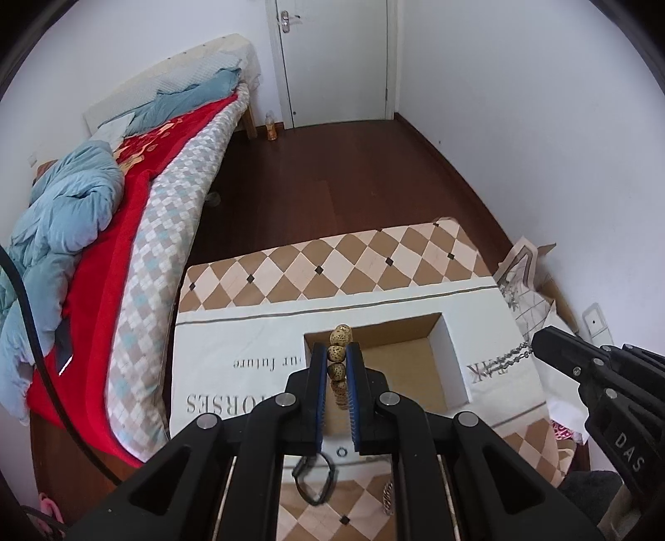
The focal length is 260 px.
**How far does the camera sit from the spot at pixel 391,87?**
approximately 159.1 cm

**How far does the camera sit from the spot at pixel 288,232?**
approximately 111.5 cm

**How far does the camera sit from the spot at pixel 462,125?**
approximately 103.0 cm

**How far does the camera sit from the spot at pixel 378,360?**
approximately 33.5 cm

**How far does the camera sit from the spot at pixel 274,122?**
approximately 174.4 cm

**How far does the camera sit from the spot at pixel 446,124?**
approximately 118.2 cm

